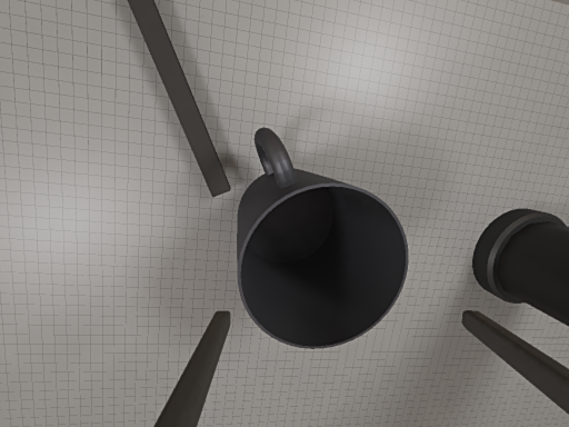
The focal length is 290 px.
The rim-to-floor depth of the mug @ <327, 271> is 0.104 m.
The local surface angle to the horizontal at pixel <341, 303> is 89 deg.
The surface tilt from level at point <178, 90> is 0 deg.
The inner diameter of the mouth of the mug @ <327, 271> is 0.081 m.
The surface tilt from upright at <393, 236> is 0 deg.
